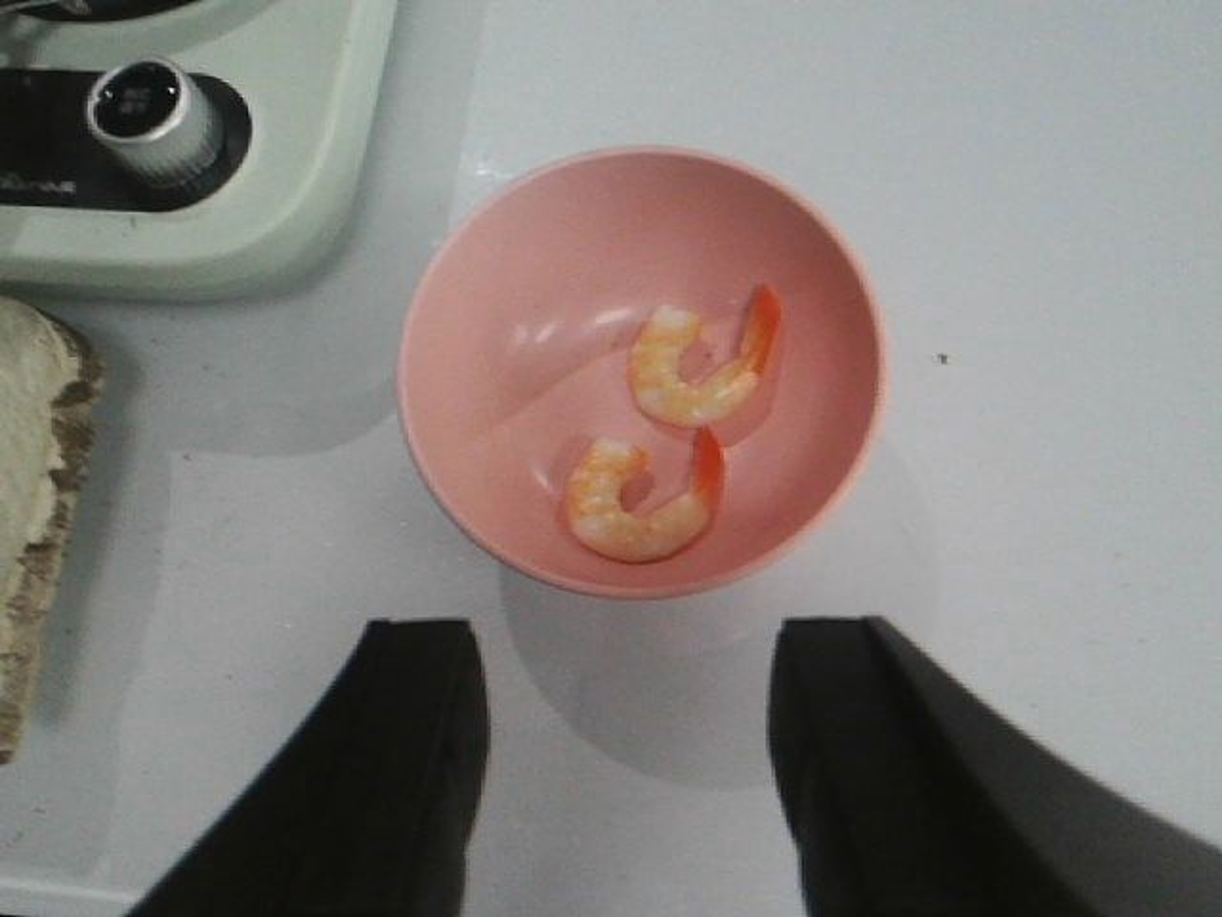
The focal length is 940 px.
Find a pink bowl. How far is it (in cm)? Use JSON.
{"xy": [531, 304], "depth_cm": 30.1}
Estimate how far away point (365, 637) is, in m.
0.117
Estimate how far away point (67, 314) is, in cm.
35.0
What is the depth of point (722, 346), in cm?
30.6
